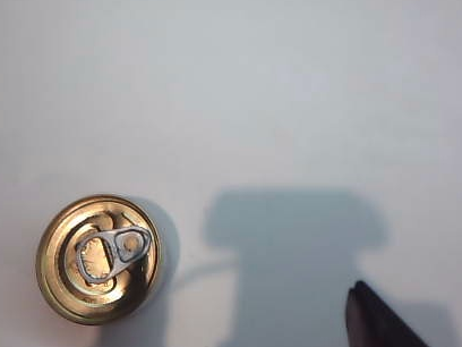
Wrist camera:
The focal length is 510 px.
(1) How far the fingers are from the can in cm? Roughly is fine. Spell it out.
Solution: Fourteen centimetres
